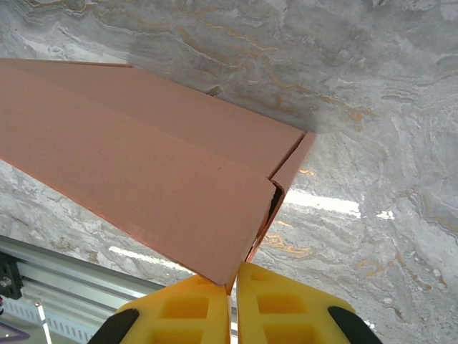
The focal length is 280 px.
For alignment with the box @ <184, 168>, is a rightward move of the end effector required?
no
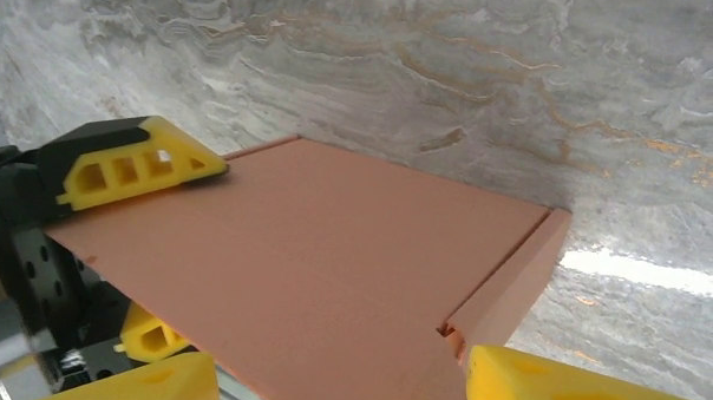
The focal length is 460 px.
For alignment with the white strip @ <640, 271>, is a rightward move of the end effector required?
yes
